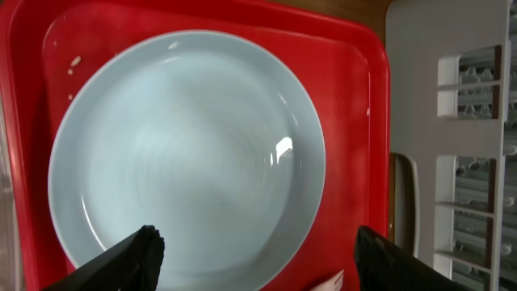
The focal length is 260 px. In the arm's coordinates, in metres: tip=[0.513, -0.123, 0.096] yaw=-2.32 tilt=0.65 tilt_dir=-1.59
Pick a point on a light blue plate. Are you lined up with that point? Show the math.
Light blue plate: at (189, 148)
Where the gripper would land if it went straight down: (185, 189)
Gap right in the image ≈ 0.002 m
Gap up in the image ≈ 0.028 m
Image right, in the arm's axes = (cos(yaw), sin(yaw)) = (cos(-2.32), sin(-2.32)) = (-0.681, -0.732)
Image up, in the arm's axes = (-sin(yaw), cos(yaw)) = (0.732, -0.681)
Move = gap right * image right + gap up * image up = 0.002 * (-0.681, -0.732) + 0.028 * (0.732, -0.681) = (0.019, -0.021) m
New position = tip + move = (0.513, -0.123) + (0.019, -0.021) = (0.532, -0.144) m
Distance to move = sqrt(0.019^2 + (-0.021)^2) = 0.028 m
Lined up (within 0.02 m)? 0.028 >= 0.02, so no
